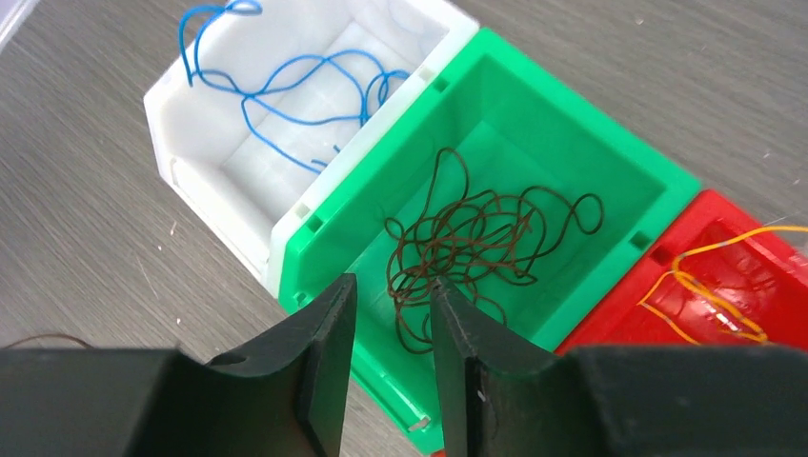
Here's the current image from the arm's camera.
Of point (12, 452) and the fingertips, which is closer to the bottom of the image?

point (12, 452)

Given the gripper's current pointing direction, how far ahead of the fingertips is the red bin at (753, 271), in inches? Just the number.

0.5

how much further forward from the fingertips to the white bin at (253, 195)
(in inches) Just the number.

4.9

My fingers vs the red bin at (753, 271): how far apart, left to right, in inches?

5.9 to the right

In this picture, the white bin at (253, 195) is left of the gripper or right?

left

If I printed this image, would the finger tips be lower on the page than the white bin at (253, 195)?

yes

